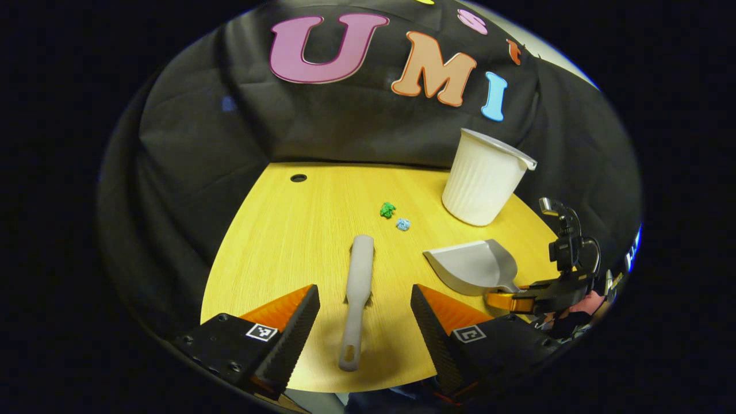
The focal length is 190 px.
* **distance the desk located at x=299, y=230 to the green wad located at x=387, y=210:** 203 mm.
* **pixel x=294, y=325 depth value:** 80 mm.
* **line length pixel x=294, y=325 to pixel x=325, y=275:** 205 mm.
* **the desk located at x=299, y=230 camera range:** 354 mm.
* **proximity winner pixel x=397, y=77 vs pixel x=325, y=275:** Pixel x=325, y=275.
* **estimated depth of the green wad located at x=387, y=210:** 420 mm.
